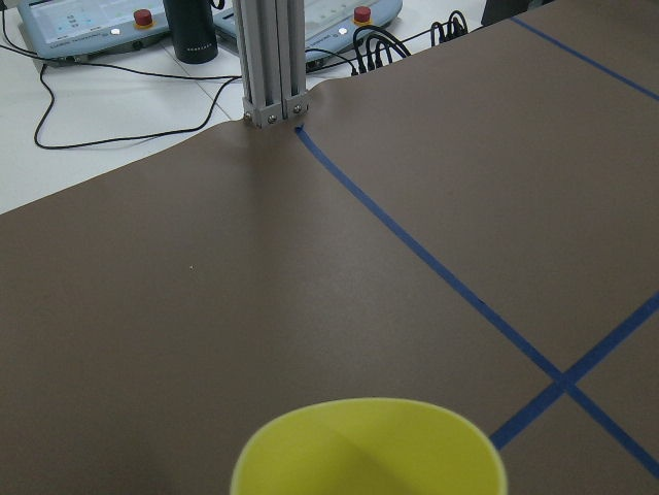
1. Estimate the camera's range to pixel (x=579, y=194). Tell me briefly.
Somewhere near 46.7 centimetres.
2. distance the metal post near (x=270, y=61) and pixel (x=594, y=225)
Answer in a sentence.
They're about 34.7 centimetres apart.
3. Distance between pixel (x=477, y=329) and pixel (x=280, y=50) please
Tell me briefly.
Roughly 32.1 centimetres.
